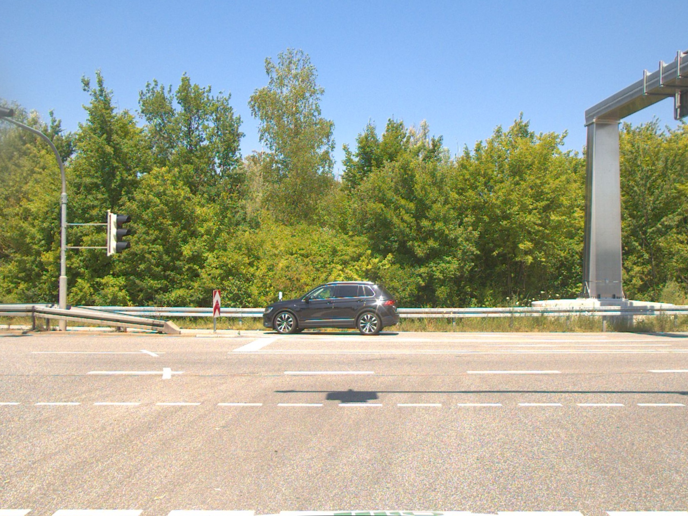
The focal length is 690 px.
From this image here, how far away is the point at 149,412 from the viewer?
7.54m

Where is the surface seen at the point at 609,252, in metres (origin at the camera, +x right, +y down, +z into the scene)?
(10.20, -0.21, 26.52)

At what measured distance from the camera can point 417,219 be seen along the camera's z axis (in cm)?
2778

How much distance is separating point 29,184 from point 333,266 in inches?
647

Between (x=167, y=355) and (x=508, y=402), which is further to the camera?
(x=167, y=355)

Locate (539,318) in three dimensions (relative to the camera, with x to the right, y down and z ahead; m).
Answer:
(6.93, 2.04, 24.49)

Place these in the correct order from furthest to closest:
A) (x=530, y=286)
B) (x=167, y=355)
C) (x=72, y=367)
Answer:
(x=530, y=286), (x=167, y=355), (x=72, y=367)

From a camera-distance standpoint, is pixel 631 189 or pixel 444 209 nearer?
pixel 444 209

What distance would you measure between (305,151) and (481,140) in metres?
12.1

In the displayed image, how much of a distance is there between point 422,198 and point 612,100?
7593 mm

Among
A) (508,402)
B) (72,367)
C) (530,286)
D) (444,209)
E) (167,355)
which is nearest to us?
(508,402)

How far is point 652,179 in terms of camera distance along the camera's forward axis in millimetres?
30045

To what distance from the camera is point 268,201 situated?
4049 cm

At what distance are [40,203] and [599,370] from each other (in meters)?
26.5

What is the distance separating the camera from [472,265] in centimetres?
2779

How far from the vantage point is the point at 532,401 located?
823 cm

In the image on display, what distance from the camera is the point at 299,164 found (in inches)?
1431

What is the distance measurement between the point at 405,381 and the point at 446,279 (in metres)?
17.6

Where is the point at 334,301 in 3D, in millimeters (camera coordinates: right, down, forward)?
(-309, 1323, 22163)

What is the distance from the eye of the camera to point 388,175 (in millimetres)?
27815

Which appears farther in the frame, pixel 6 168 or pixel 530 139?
pixel 6 168

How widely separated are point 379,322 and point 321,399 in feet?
43.5

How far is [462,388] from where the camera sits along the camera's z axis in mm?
9253
